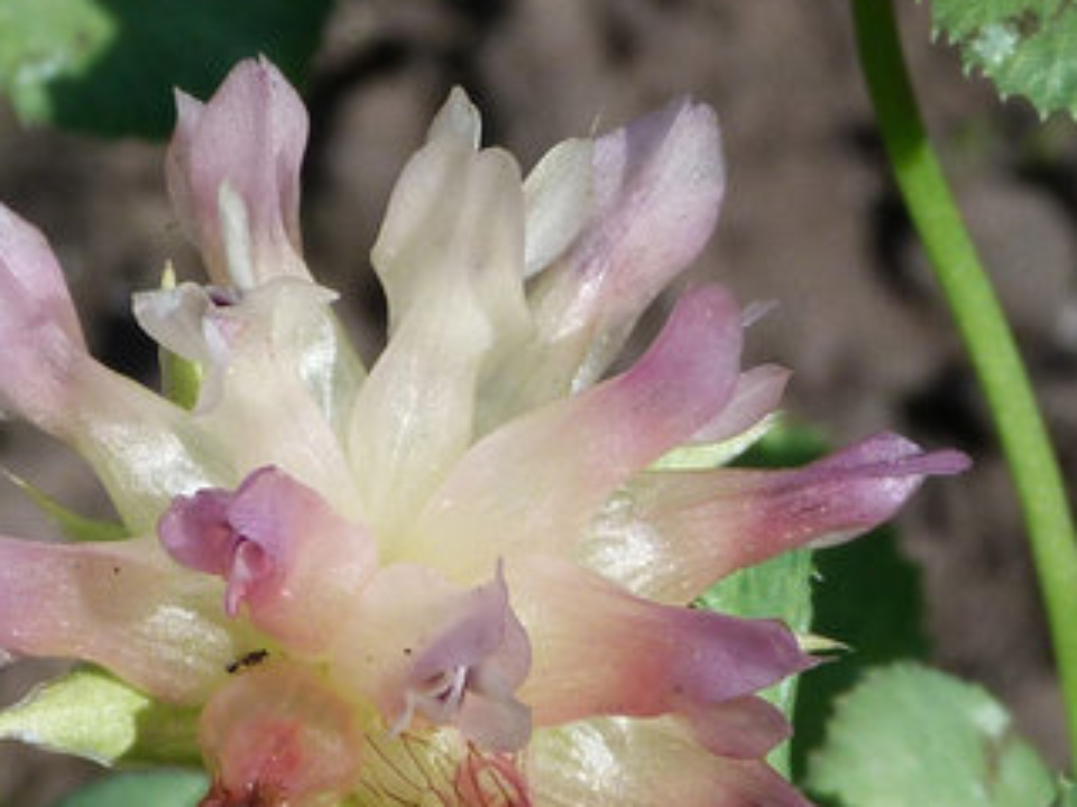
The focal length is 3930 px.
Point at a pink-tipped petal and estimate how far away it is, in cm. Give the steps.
Pixel: (439, 317)
Edges: (392, 553), (479, 116)
Span in pixels = √((479 − 392)² + (553 − 116)²) = 446 px
Actual span ≈ 1.5 cm
Depth = focal length × actual span ÷ span in pixels = 3930 × 1.5 ÷ 446 = 13.2 cm
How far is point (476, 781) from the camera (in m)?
0.13
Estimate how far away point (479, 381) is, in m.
0.14
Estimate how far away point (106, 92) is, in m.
0.18
